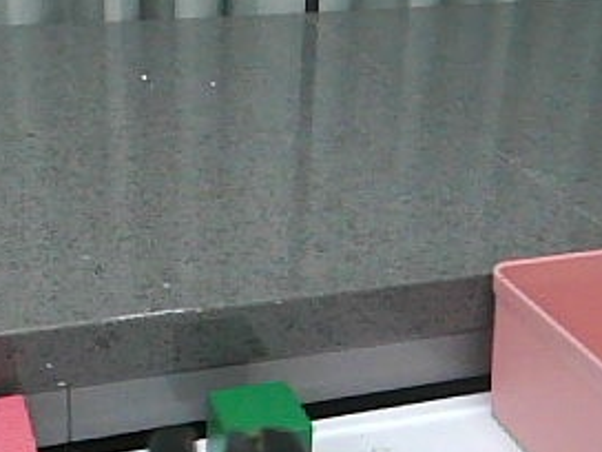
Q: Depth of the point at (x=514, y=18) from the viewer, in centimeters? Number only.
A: 126.5
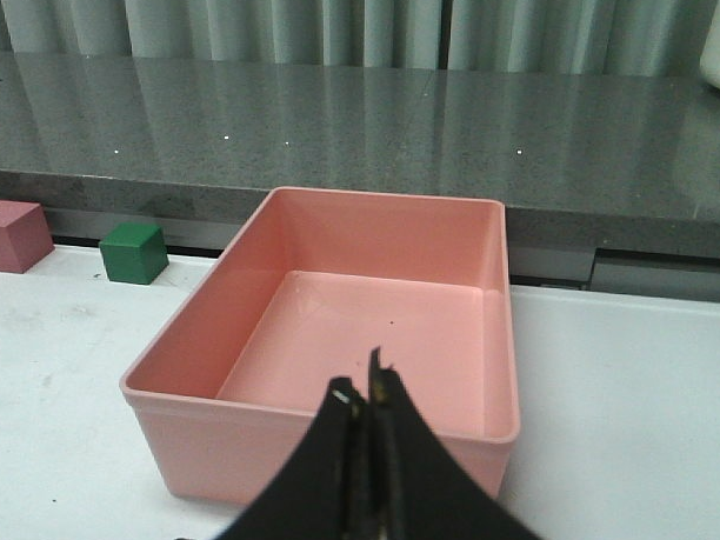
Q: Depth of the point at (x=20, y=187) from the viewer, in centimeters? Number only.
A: 68.2
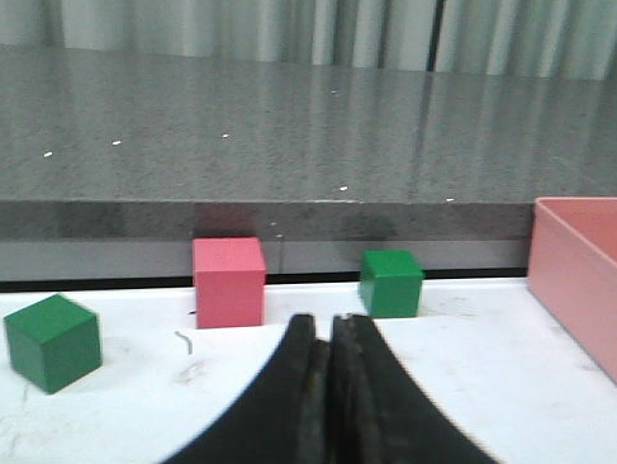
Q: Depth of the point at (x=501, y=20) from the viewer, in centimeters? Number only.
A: 121.0
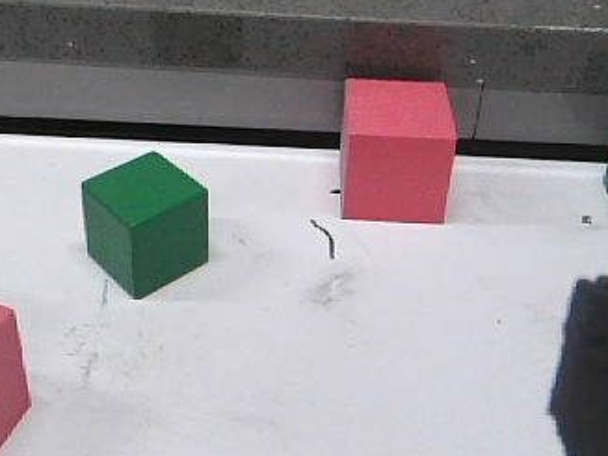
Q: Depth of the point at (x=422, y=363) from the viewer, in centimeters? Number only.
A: 45.0
